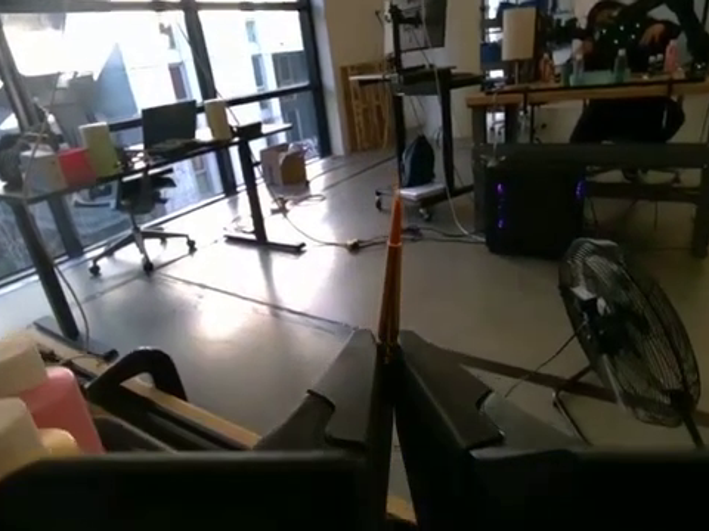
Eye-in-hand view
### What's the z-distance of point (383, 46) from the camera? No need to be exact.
It's 556 centimetres away.

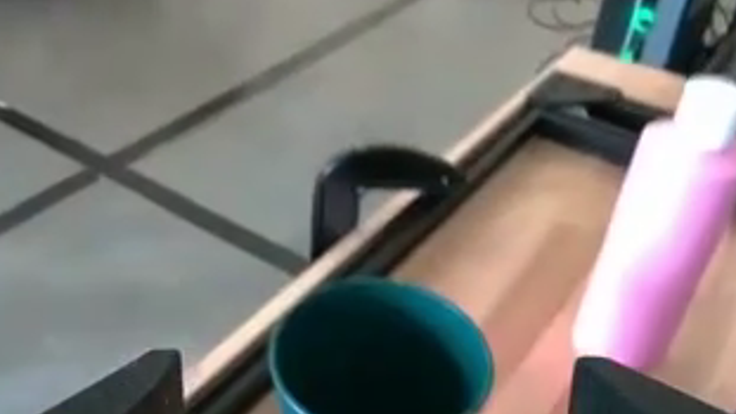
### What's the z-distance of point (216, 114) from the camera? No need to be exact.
It's 245 centimetres away.

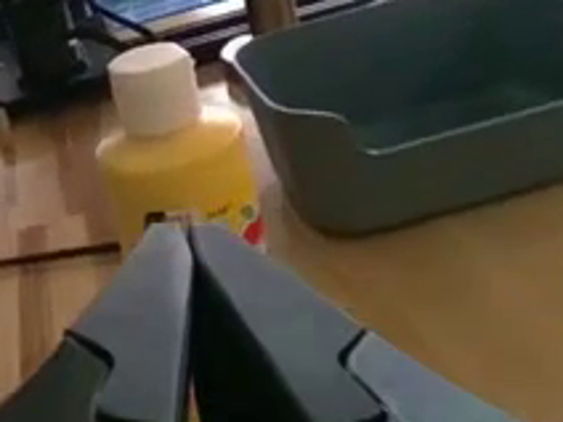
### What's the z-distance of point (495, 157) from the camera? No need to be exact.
It's 46 centimetres away.

